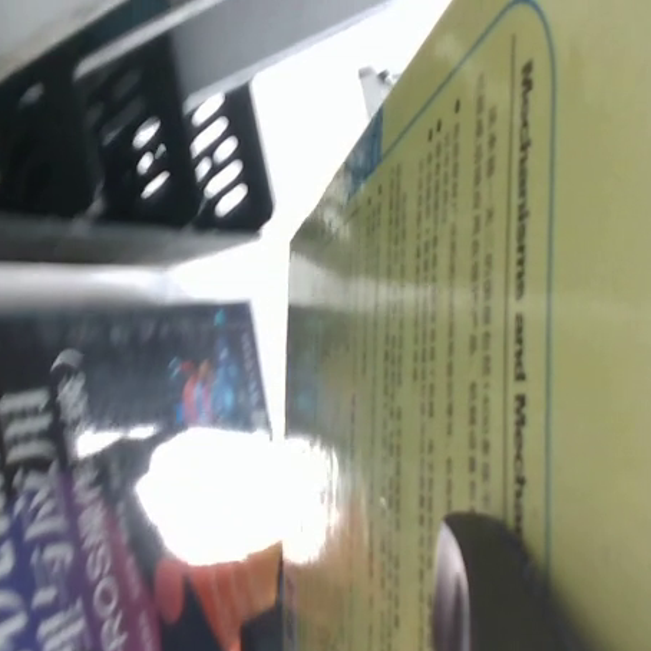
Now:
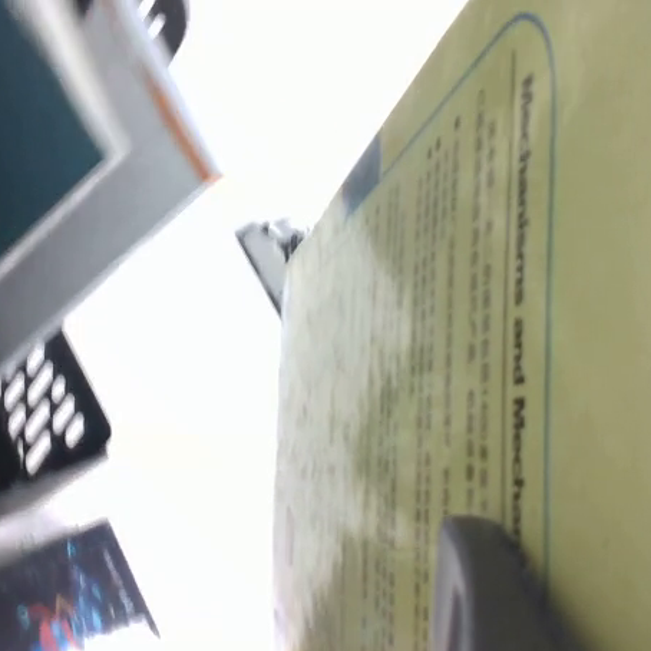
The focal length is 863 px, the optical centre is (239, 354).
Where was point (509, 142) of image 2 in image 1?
moved
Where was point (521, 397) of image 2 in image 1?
moved
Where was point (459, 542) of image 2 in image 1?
on the gripper
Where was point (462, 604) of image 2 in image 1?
on the gripper
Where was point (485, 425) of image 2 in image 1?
moved
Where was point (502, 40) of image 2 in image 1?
moved
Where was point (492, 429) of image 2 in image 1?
moved
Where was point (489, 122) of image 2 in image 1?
moved
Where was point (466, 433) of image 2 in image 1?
moved
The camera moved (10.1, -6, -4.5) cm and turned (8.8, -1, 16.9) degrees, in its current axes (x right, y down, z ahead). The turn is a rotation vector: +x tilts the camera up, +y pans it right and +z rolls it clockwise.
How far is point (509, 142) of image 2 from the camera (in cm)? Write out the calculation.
Match in image 1: it moved, so can't triangulate
Depth: about 10.9 cm
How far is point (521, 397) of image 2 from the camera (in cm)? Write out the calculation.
Match in image 1: it moved, so can't triangulate
Depth: about 10.1 cm
